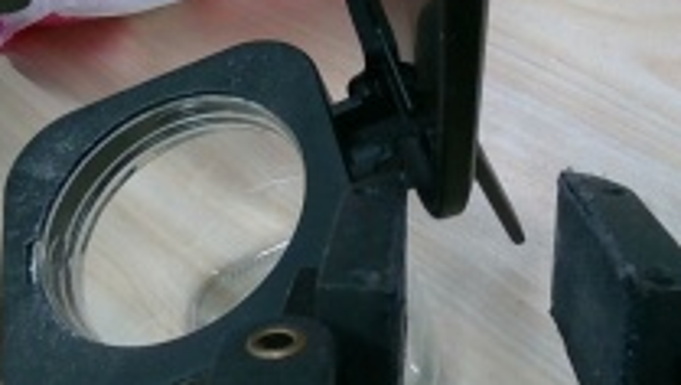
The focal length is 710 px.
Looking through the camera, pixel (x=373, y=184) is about 0.106 meters away.
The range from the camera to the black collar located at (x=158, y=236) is 0.249 meters.
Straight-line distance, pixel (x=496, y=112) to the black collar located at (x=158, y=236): 0.122 meters.
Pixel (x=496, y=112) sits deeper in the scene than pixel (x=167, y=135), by 0.064 meters.
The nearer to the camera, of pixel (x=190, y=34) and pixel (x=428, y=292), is pixel (x=428, y=292).
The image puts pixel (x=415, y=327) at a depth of 0.205 meters.
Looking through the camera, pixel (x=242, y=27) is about 0.291 meters away.
